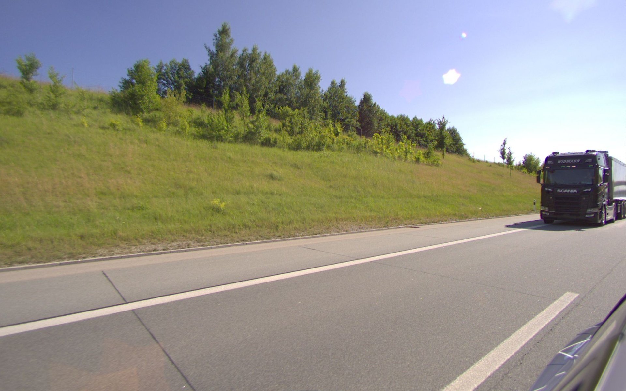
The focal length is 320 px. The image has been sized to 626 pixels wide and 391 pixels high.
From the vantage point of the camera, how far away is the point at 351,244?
9506mm

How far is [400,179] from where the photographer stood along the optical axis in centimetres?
2410

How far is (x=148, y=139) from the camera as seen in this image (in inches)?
672

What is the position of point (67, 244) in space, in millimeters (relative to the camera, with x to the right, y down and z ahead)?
(-6004, 1270, 8046)

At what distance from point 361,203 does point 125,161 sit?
37.9 feet

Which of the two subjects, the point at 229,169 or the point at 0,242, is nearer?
the point at 0,242

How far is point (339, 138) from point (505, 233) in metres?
18.3

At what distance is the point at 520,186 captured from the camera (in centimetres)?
4279

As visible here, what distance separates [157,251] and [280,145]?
1687 cm

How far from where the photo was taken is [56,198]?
32.4 feet

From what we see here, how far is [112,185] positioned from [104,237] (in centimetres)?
340

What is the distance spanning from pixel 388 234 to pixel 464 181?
26.8 meters

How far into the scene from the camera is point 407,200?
20905 millimetres

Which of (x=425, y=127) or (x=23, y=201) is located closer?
(x=23, y=201)

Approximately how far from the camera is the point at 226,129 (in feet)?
69.9

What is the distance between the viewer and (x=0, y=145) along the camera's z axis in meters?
12.1

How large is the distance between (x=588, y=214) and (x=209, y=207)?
1788 centimetres

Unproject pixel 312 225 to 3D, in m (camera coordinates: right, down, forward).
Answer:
(0.14, 1.32, 13.16)

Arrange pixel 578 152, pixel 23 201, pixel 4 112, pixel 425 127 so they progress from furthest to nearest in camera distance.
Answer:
pixel 425 127 > pixel 578 152 > pixel 4 112 > pixel 23 201

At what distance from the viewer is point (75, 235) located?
337 inches

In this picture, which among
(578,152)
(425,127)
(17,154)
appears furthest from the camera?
(425,127)

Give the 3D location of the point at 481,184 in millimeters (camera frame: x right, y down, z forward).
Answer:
(19137, -794, 35962)

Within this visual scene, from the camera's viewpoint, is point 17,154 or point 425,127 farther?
point 425,127
